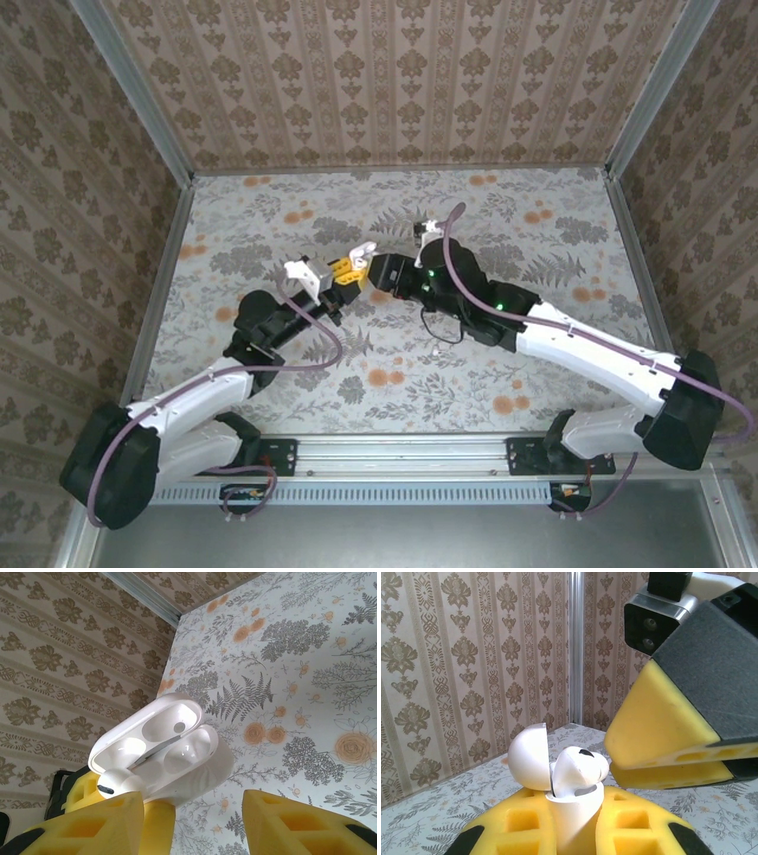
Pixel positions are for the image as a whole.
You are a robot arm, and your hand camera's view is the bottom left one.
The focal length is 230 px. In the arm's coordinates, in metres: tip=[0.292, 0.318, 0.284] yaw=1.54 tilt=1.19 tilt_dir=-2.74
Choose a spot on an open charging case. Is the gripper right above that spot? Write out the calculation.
Open charging case: at (183, 762)
Where the gripper would land: (368, 833)
Gap right in the picture: about -0.008 m
Gap up in the picture: about 0.019 m
Picture right, in the arm's axes = (cos(yaw), sin(yaw)) = (cos(1.54), sin(1.54)) = (0.031, 1.000)
Picture up, in the arm's axes = (-sin(yaw), cos(yaw)) = (-1.000, 0.031)
Move = gap right * picture right + gap up * picture up = -0.008 * (0.031, 1.000) + 0.019 * (-1.000, 0.031) = (-0.019, -0.007) m
New position = tip + move = (0.292, 0.318) + (-0.019, -0.007) = (0.273, 0.311) m
Distance to move = sqrt((-0.019)^2 + (-0.007)^2) = 0.02025 m
Lined up (within 0.02 m)? 0.02025 >= 0.02, so no
